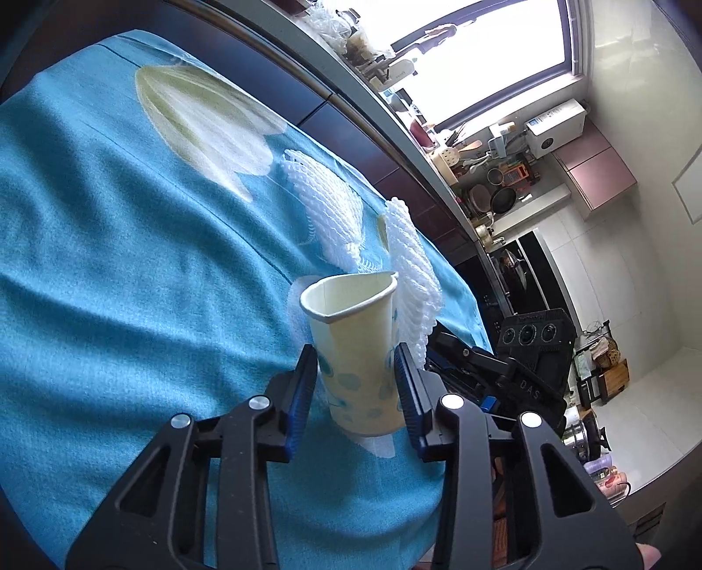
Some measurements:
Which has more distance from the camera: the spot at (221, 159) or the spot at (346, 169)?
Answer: the spot at (346, 169)
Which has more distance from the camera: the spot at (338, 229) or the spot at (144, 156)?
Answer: the spot at (338, 229)
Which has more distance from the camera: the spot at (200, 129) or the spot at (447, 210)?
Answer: the spot at (447, 210)
